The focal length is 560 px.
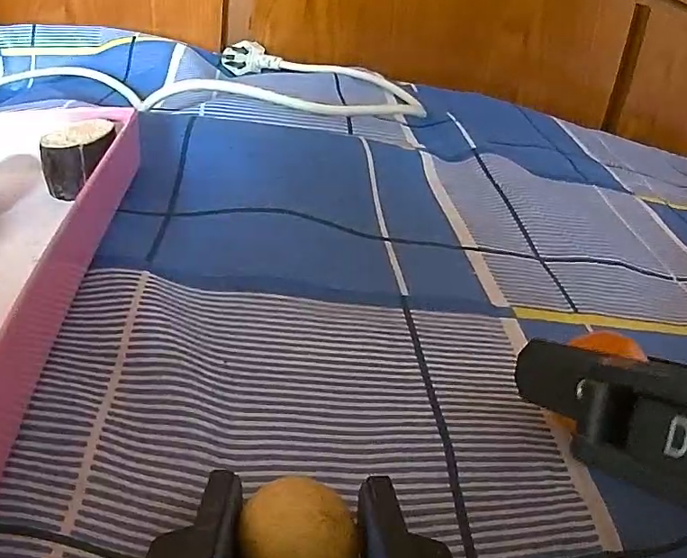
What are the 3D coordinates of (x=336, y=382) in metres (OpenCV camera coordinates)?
(-0.002, 0.030, 0.159)

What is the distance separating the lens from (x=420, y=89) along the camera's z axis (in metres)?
0.450

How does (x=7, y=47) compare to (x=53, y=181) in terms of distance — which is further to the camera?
(x=7, y=47)

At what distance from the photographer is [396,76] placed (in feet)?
1.576

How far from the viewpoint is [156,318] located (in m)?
0.169

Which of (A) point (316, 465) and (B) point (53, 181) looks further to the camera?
(B) point (53, 181)

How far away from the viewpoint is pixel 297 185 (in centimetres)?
26.1

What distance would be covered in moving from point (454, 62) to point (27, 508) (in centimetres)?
48.7

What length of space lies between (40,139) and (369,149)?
6.96 inches

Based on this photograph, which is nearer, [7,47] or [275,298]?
[275,298]

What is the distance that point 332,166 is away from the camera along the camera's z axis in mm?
283

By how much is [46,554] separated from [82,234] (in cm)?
10.5

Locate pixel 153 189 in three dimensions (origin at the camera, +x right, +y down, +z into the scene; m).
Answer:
(-0.086, -0.042, 0.241)

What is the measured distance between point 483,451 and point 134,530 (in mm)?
95

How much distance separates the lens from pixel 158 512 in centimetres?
11.1

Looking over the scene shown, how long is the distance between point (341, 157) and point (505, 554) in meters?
0.222

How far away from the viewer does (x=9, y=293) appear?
0.525 feet

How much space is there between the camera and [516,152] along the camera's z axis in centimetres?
37.2

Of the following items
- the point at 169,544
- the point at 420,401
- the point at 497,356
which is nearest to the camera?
the point at 169,544

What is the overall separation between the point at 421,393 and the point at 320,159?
0.160m

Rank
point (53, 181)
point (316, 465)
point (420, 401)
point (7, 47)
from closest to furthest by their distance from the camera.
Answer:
point (316, 465) < point (420, 401) < point (53, 181) < point (7, 47)

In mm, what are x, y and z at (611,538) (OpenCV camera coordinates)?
(74, 67, 124)

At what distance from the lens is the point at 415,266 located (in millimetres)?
227
